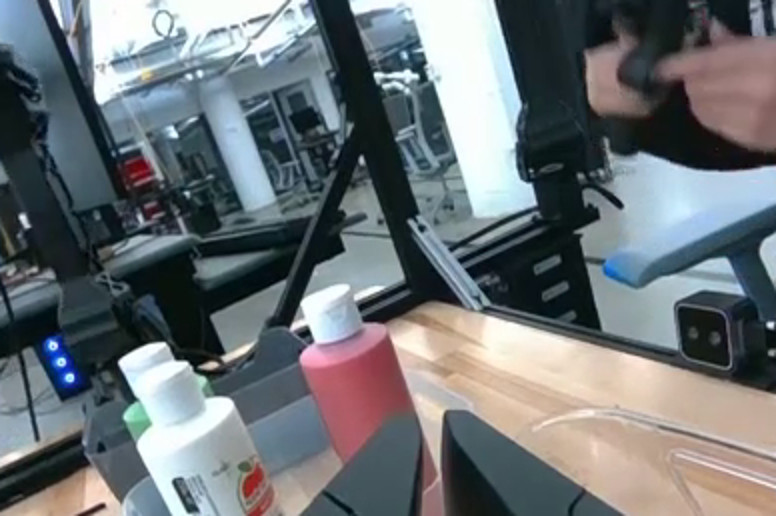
After a 90-degree clockwise rotation of the image, is the white bottle at (199,455) positioned above or below the white cap at (333,315)? above
Turn the image a quarter turn counterclockwise. Which of the white cap at (333,315) or the white bottle at (199,455) would then be further right? the white bottle
A horizontal scan of the image sees the white bottle at (199,455) before the white cap at (333,315). At which edge, left or right, does the scan finish? right
